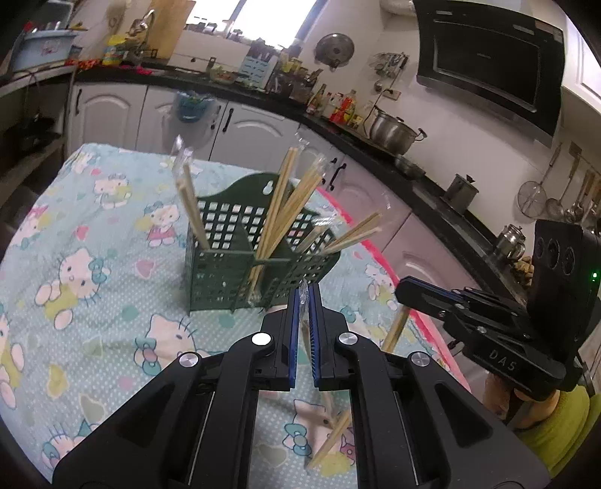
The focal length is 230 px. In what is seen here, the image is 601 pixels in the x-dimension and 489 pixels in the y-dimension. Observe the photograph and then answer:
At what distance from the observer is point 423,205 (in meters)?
0.554

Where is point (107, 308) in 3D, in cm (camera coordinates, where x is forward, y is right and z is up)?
(18.9, -22.2, -7.8)

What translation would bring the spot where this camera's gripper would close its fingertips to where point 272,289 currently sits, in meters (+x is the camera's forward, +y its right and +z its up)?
(0.154, -0.034, -0.027)

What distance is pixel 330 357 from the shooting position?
0.071 m

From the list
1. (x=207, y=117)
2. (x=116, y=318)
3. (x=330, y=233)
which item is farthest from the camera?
(x=207, y=117)

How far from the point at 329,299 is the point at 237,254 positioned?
20.6 cm

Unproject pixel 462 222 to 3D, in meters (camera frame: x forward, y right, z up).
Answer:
(0.711, 0.605, 0.064)

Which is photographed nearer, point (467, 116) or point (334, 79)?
point (467, 116)

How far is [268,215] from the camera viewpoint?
264 mm

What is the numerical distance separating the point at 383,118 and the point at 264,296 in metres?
1.006

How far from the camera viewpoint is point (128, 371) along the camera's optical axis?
154mm

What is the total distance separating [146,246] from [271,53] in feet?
5.261

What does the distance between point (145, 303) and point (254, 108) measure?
1.051 meters

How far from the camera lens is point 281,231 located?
0.894 ft

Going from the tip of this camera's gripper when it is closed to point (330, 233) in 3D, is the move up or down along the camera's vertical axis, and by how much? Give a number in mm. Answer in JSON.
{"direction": "up", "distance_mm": 43}

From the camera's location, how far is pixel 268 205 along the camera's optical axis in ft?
0.921

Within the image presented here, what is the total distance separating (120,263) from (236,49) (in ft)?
5.146

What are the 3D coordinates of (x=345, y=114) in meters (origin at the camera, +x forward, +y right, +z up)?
(1.302, 0.290, 0.793)

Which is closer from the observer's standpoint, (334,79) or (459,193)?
(459,193)

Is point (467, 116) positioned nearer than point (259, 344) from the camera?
No

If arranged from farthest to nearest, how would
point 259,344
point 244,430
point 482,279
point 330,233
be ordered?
1. point 482,279
2. point 330,233
3. point 259,344
4. point 244,430

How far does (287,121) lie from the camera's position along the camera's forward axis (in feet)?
3.596

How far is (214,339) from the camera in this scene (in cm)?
23.6

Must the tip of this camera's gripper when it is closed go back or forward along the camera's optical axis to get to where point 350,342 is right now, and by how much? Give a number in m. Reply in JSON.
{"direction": "back", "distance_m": 0.056}

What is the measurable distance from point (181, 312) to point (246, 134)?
3.411ft

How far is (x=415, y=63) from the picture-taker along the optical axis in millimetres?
1085

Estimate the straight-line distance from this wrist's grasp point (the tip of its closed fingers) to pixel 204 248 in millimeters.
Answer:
113
